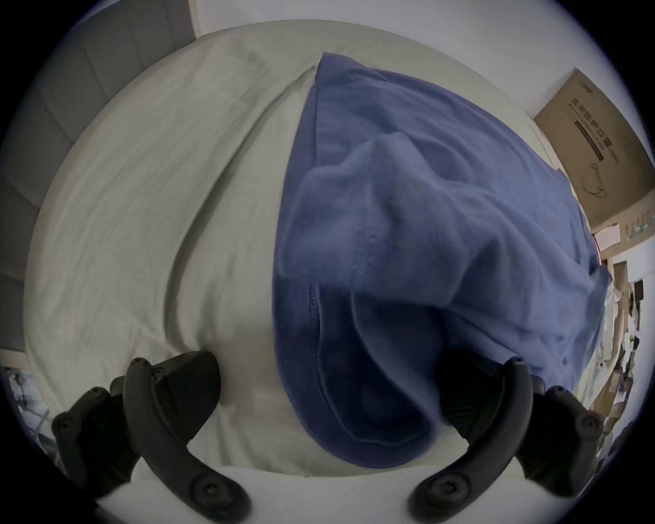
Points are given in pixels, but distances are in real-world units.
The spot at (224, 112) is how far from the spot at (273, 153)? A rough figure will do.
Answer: 2 inches
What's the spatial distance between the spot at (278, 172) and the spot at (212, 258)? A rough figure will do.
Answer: 2 inches
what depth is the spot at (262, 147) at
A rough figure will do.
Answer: 4 inches
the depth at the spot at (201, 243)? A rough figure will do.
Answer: 3 inches
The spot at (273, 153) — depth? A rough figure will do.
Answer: 3 inches
